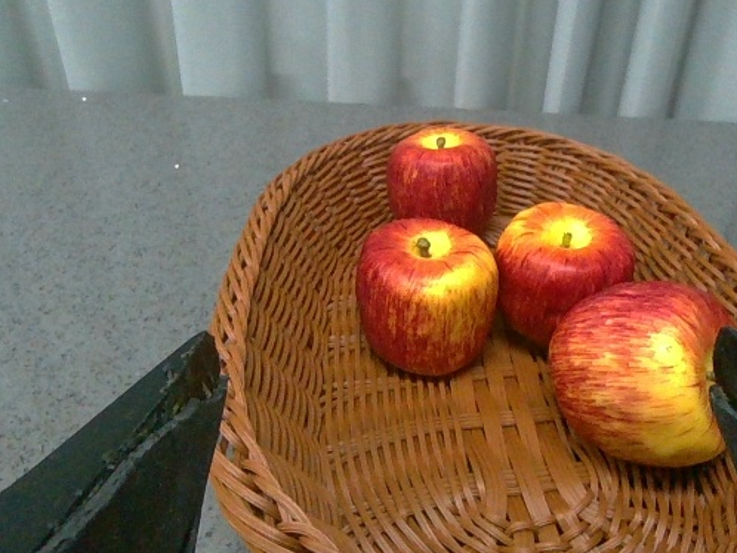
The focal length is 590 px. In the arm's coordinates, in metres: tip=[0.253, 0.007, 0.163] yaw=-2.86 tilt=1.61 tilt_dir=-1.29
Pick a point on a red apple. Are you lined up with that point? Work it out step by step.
Red apple: at (426, 272)
Spot straight below the gripper: below the image
Gap right in the image ≈ 0.004 m
Gap up in the image ≈ 0.141 m
Image right, in the arm's axes = (cos(yaw), sin(yaw)) = (cos(-2.86), sin(-2.86)) = (-0.961, -0.278)
Image up, in the arm's axes = (-sin(yaw), cos(yaw)) = (0.278, -0.961)
Move = gap right × image right + gap up × image up = 0.004 × (-0.961, -0.278) + 0.141 × (0.278, -0.961) = (0.035, -0.137) m
New position = tip + move = (0.253, 0.007) + (0.035, -0.137) = (0.288, -0.130) m
Distance to move = √(0.035² + (-0.137)²) = 0.141 m
Lined up (within 0.02 m)? 0.141 ≥ 0.02, so no
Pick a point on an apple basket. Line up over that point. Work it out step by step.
Apple basket: at (351, 457)
Spot straight below the gripper: below the image
Gap right in the image ≈ -0.026 m
Gap up in the image ≈ 0.092 m
Image right, in the arm's axes = (cos(yaw), sin(yaw)) = (cos(-2.86), sin(-2.86)) = (-0.961, -0.278)
Image up, in the arm's axes = (-sin(yaw), cos(yaw)) = (0.278, -0.961)
Move = gap right × image right + gap up × image up = -0.026 × (-0.961, -0.278) + 0.092 × (0.278, -0.961) = (0.051, -0.081) m
New position = tip + move = (0.253, 0.007) + (0.051, -0.081) = (0.304, -0.074) m
Distance to move = √(0.051² + (-0.081)²) = 0.096 m
Lined up already (within 0.02 m)? 0.096 ≥ 0.02, so no
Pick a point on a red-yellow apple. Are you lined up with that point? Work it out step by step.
Red-yellow apple: at (631, 349)
Spot straight below the gripper: below the image
Gap right in the image ≈ 0.078 m
Gap up in the image ≈ 0.089 m
Image right, in the arm's axes = (cos(yaw), sin(yaw)) = (cos(-2.86), sin(-2.86)) = (-0.961, -0.278)
Image up, in the arm's axes = (-sin(yaw), cos(yaw)) = (0.278, -0.961)
Move = gap right × image right + gap up × image up = 0.078 × (-0.961, -0.278) + 0.089 × (0.278, -0.961) = (-0.050, -0.107) m
New position = tip + move = (0.253, 0.007) + (-0.050, -0.107) = (0.203, -0.100) m
Distance to move = √((-0.050)² + (-0.107)²) = 0.118 m
Lined up (within 0.02 m)? 0.118 ≥ 0.02, so no
